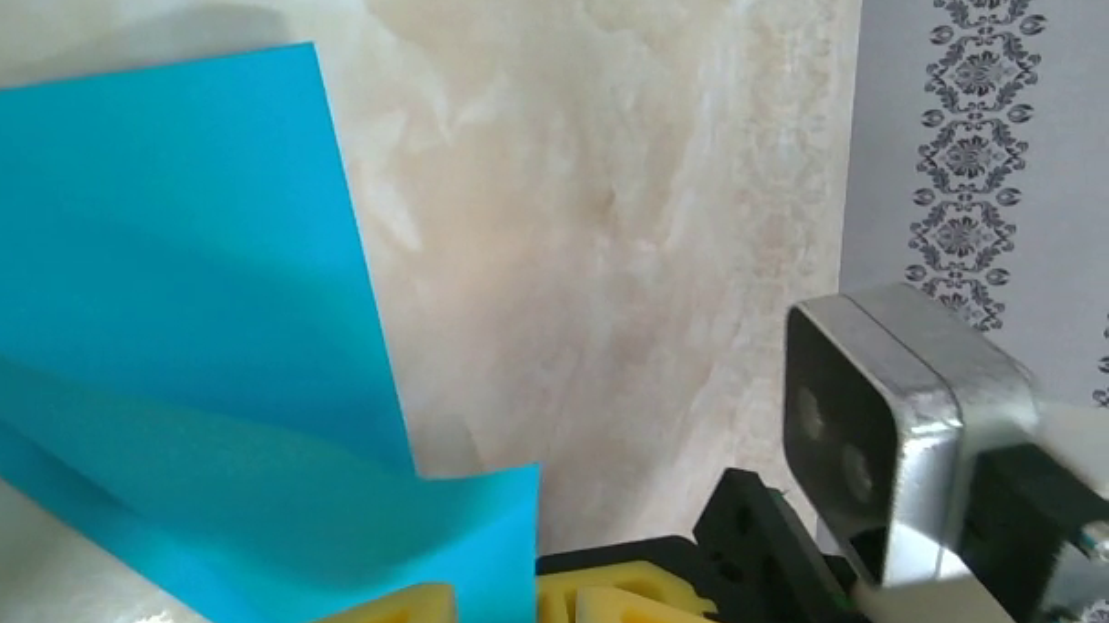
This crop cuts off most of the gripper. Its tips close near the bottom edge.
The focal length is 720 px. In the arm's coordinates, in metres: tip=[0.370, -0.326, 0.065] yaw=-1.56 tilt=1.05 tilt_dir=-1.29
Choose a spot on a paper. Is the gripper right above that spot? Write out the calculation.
Paper: at (159, 315)
Spot straight below the gripper: (289, 538)
Offset right in the picture ≈ -0.017 m
Offset up in the picture ≈ 0.038 m
Picture right, in the arm's axes = (cos(yaw), sin(yaw)) = (cos(-1.56), sin(-1.56)) = (0.011, -1.000)
Picture up, in the arm's axes = (-sin(yaw), cos(yaw)) = (1.000, 0.011)
Move = offset right × picture right + offset up × picture up = -0.017 × (0.011, -1.000) + 0.038 × (1.000, 0.011) = (0.038, 0.017) m
Target = tip + move = (0.370, -0.326) + (0.038, 0.017) = (0.408, -0.309) m
Distance to move = √(0.038² + 0.017²) = 0.042 m
Lined up (within 0.02 m)? 0.042 ≥ 0.02, so no
